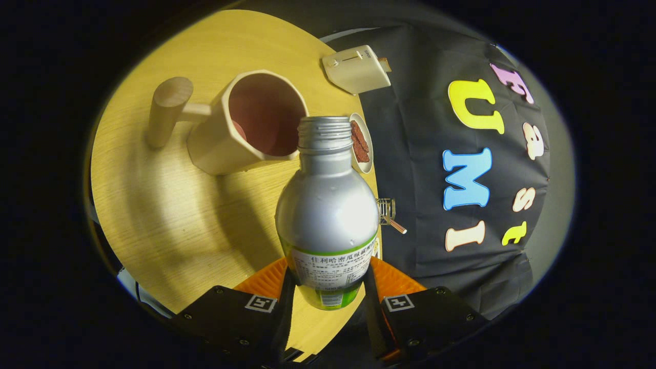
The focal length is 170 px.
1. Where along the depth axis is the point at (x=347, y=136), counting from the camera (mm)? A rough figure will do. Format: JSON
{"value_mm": 76}
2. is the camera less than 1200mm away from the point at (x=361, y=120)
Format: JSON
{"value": true}
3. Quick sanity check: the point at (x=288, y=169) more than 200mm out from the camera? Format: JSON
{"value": true}
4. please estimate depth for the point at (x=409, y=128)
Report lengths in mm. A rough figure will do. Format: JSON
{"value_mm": 632}
